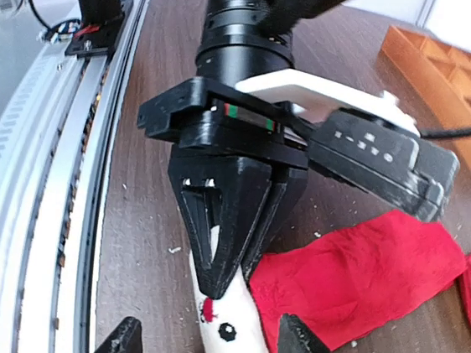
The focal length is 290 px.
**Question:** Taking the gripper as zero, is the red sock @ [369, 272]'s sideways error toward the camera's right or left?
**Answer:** Right.

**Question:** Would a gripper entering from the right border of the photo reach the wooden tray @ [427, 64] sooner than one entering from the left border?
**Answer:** Yes.

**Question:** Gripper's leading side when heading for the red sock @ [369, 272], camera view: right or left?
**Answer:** Right.

